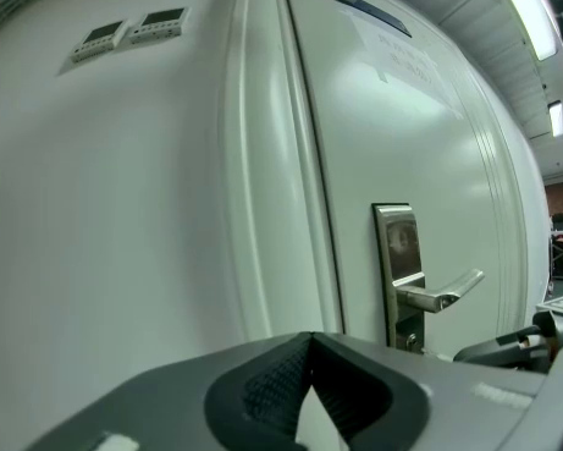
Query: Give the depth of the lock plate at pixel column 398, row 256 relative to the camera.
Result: It's roughly 19.7 cm from the lens.
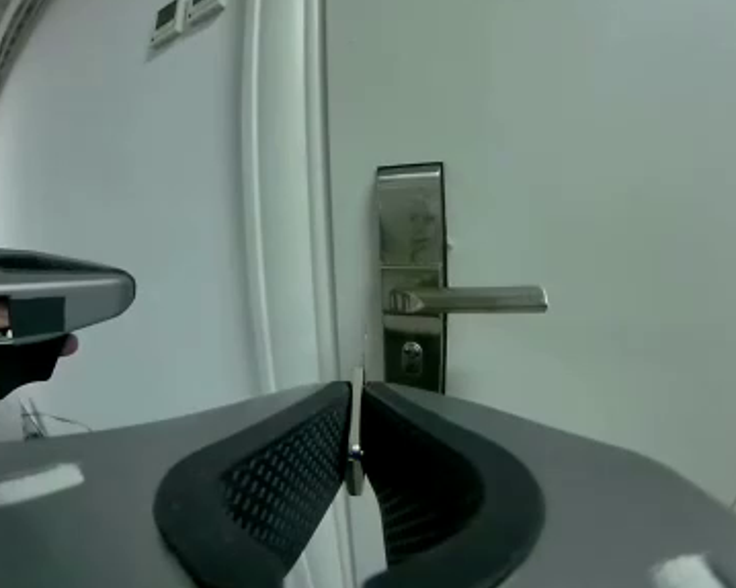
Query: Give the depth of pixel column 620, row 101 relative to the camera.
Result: It's roughly 20.1 cm from the lens.
